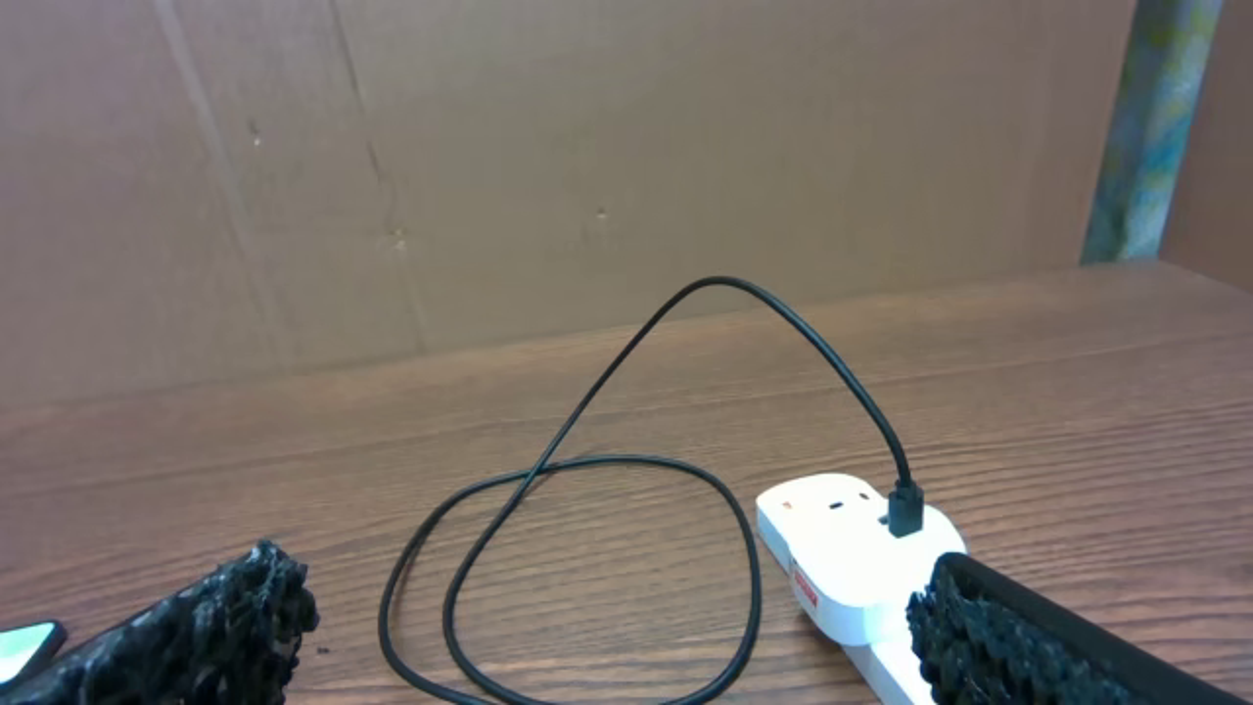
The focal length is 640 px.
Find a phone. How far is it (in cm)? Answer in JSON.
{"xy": [32, 643], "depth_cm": 34.0}
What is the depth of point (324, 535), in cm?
40.4
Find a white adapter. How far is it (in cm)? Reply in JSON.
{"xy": [858, 568], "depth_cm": 26.0}
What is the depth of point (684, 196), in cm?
59.3
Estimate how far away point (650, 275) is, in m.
0.622
